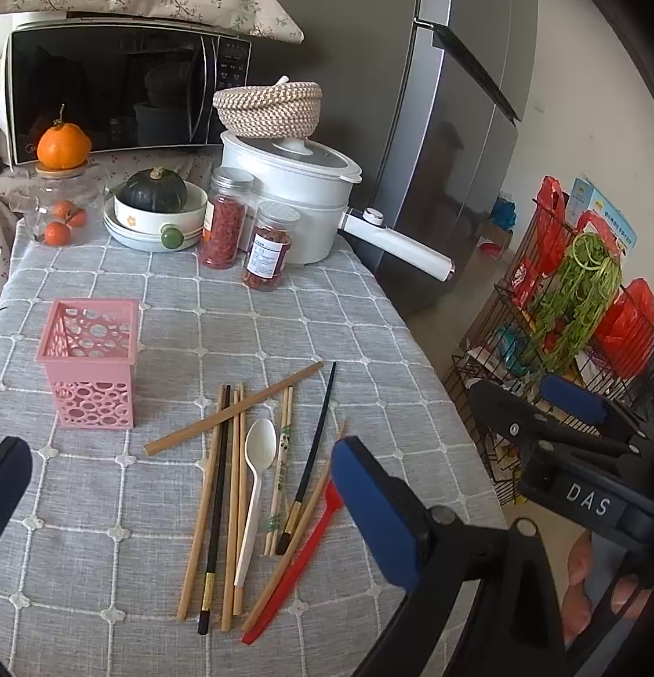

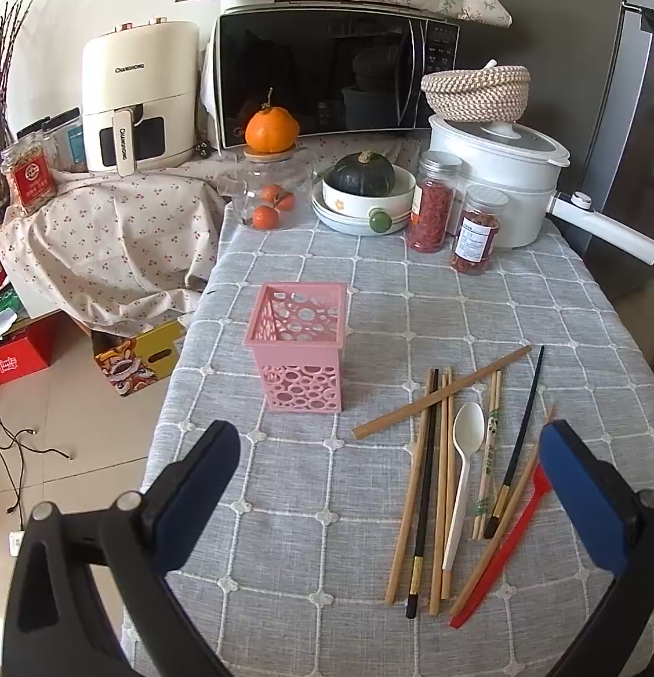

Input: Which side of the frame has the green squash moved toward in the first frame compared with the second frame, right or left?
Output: left
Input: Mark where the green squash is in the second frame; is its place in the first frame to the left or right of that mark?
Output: left
